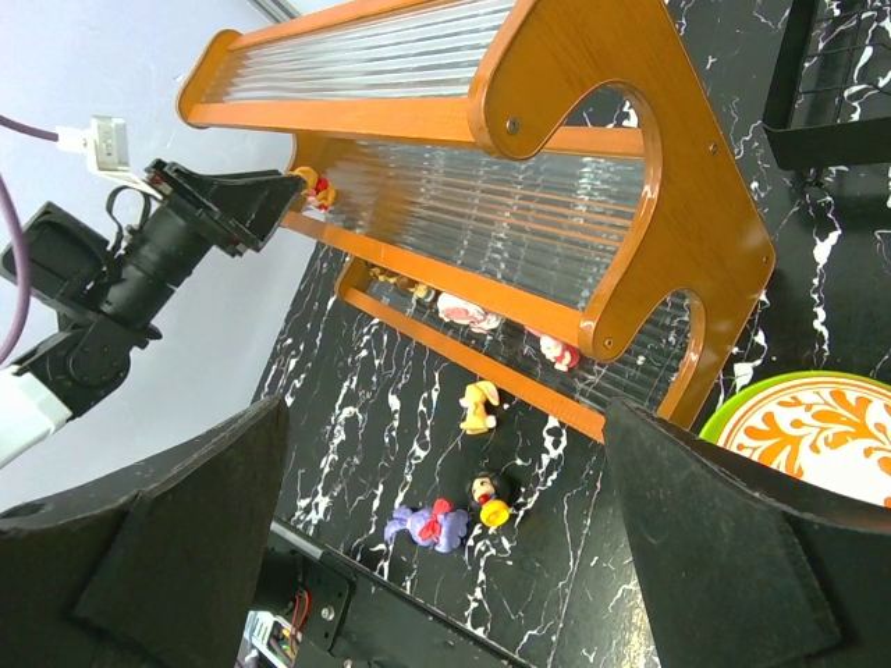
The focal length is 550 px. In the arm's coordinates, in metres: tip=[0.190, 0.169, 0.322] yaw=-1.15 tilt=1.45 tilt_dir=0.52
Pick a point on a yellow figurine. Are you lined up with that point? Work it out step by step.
Yellow figurine: pixel (478, 420)
Where the gripper would land, going straight down: (754, 557)
Error right in the image ≈ -0.201 m
Error up in the image ≈ 0.143 m
Image right, in the arm's axes = (cos(yaw), sin(yaw)) = (cos(-1.15), sin(-1.15)) = (0.408, -0.913)
Image up, in the arm's axes = (-sin(yaw), cos(yaw)) = (0.913, 0.408)
Move = error right × image right + error up × image up = -0.201 × (0.408, -0.913) + 0.143 × (0.913, 0.408) = (0.049, 0.242) m
Goal = tip + move = (0.190, 0.169) + (0.049, 0.242) = (0.239, 0.411) m
Length of the move = √(0.049² + 0.242²) = 0.247 m
Lined up (within 0.02 m)? 0.247 ≥ 0.02, so no
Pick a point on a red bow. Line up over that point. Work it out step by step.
Red bow: pixel (432, 529)
Where the gripper would land, going straight down: (754, 557)
Error right in the image ≈ -0.245 m
Error up in the image ≈ 0.046 m
Image right, in the arm's axes = (cos(yaw), sin(yaw)) = (cos(-1.15), sin(-1.15)) = (0.408, -0.913)
Image up, in the arm's axes = (-sin(yaw), cos(yaw)) = (0.913, 0.408)
Move = error right × image right + error up × image up = -0.245 × (0.408, -0.913) + 0.046 × (0.913, 0.408) = (-0.058, 0.242) m
Goal = tip + move = (0.190, 0.169) + (-0.058, 0.242) = (0.132, 0.411) m
Length of the move = √((-0.058)² + 0.242²) = 0.249 m
Lined up to begin with (within 0.02 m)? 0.249 ≥ 0.02, so no
